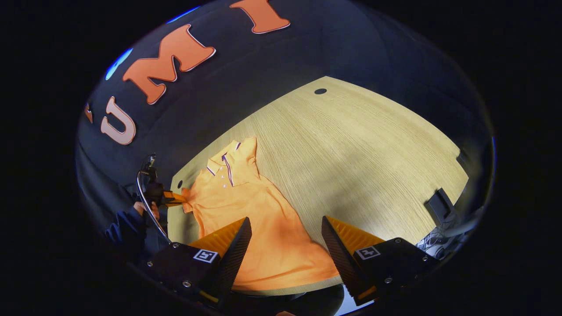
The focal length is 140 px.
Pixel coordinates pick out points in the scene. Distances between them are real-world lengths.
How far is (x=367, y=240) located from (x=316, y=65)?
687 millimetres

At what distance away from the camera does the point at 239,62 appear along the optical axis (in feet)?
1.232

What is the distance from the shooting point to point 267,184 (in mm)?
331

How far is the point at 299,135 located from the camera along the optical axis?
0.398m

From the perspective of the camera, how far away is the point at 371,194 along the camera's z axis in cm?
21.8

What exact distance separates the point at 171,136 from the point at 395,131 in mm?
856

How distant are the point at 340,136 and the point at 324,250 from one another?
11.48 inches

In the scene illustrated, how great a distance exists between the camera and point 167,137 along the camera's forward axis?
1.675 feet

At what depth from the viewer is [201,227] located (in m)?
0.327

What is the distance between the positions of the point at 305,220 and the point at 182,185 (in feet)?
2.100

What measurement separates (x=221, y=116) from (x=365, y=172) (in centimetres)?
60.0

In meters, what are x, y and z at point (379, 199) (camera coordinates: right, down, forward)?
(0.178, 0.080, 0.204)

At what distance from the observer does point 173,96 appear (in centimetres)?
36.8

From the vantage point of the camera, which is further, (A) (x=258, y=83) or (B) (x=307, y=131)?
(A) (x=258, y=83)

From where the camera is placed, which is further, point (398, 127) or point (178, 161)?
point (178, 161)

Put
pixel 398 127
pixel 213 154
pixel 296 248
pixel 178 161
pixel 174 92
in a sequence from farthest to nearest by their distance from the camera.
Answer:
pixel 178 161, pixel 213 154, pixel 174 92, pixel 398 127, pixel 296 248

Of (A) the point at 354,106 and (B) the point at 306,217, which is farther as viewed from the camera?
(A) the point at 354,106

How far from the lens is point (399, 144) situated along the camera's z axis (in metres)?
0.233

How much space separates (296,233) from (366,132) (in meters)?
0.302

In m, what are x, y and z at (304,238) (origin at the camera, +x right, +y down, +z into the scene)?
(0.041, 0.164, 0.224)

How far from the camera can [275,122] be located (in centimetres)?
49.4

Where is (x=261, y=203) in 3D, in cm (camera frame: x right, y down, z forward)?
(-4.7, 10.9, 30.6)

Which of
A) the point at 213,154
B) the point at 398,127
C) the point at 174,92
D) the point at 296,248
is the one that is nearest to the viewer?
the point at 296,248
